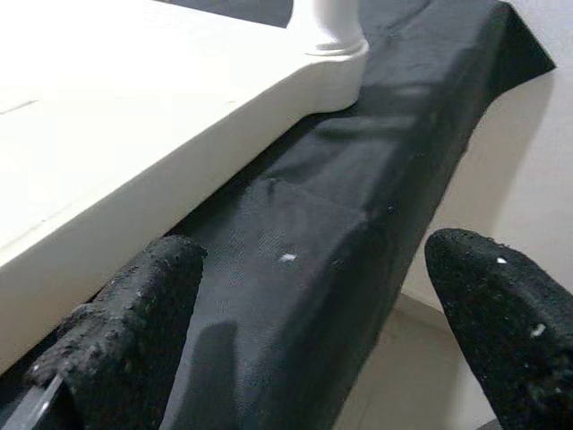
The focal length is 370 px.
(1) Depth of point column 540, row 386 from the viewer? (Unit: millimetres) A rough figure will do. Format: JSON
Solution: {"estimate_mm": 60}
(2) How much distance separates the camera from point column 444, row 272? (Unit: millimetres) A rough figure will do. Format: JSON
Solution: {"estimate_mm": 93}
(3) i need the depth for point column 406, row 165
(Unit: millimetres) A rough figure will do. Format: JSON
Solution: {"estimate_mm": 200}
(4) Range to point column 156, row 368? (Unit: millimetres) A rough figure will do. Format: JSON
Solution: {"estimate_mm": 69}
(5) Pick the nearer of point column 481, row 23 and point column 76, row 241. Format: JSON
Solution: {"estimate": "point column 76, row 241"}
